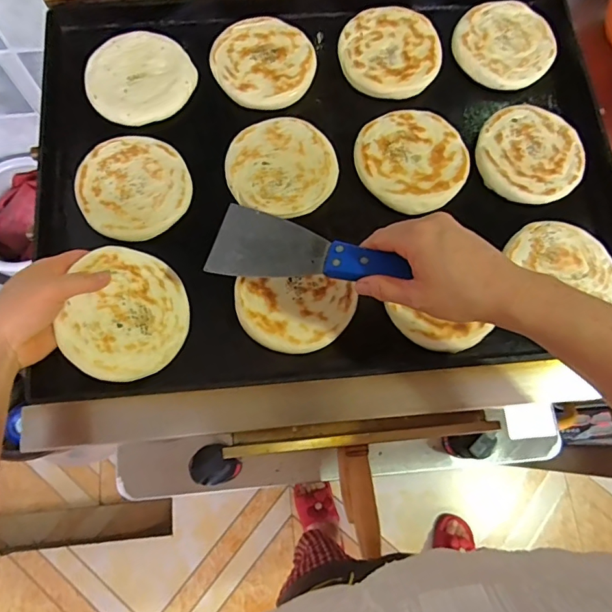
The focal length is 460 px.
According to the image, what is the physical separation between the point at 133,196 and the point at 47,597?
3.844 feet

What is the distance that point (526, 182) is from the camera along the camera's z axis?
21.49 inches

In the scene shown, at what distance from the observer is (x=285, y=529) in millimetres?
1245

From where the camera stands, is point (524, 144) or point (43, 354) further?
point (524, 144)

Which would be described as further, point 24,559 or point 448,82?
point 24,559

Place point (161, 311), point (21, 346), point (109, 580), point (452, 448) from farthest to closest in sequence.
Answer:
1. point (109, 580)
2. point (452, 448)
3. point (161, 311)
4. point (21, 346)

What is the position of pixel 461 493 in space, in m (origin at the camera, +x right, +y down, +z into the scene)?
(0.440, 0.532, 1.311)

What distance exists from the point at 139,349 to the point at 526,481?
123.9 centimetres

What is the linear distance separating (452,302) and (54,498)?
1412 mm

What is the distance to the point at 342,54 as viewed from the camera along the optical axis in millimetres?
584

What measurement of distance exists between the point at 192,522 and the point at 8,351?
39.78 inches

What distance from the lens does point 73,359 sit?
1.406 feet

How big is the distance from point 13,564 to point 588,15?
5.641 ft

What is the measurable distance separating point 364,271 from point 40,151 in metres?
0.397

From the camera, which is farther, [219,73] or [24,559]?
[24,559]

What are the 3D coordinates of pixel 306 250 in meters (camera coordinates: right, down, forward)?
(0.000, -0.048, 0.410)

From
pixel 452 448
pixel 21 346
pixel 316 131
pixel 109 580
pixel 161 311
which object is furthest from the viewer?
pixel 109 580

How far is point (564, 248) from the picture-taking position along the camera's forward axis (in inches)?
20.58

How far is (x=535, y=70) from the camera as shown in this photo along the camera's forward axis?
23.31 inches

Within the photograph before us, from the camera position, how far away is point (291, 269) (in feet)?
1.335

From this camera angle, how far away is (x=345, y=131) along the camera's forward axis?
57.5 cm

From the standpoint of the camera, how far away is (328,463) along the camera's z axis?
649mm

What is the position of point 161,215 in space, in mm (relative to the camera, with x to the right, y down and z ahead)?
(-164, -101, 520)
